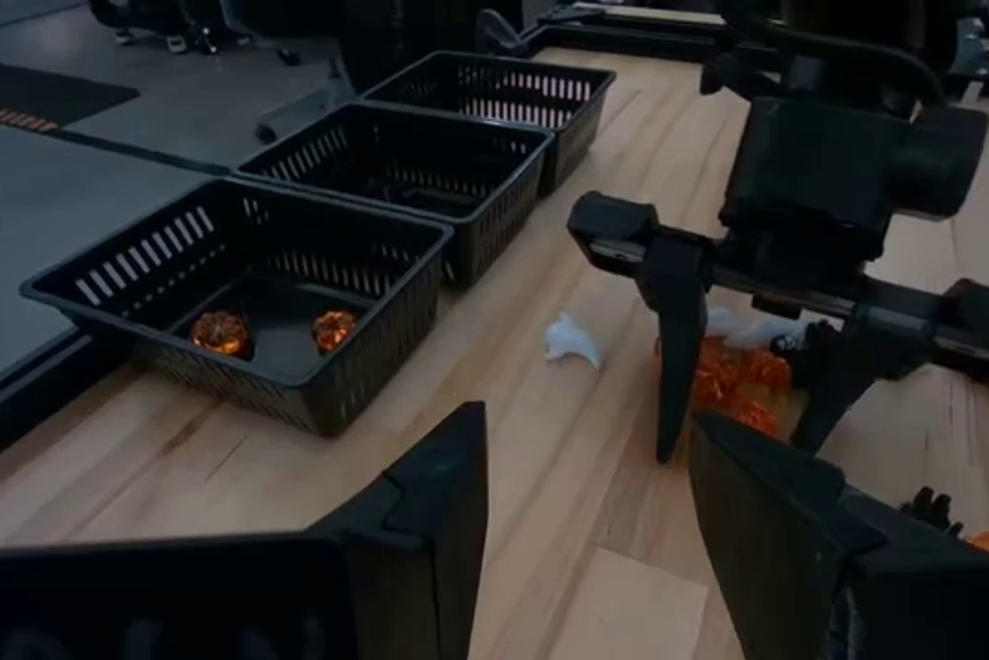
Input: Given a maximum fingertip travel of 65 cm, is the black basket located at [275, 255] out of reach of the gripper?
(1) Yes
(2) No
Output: 2
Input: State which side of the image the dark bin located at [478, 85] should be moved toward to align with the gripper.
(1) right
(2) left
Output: 1
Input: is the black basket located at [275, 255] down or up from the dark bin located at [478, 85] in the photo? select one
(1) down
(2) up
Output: 1
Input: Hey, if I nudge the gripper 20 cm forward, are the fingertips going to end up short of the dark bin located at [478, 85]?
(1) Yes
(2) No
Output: 1
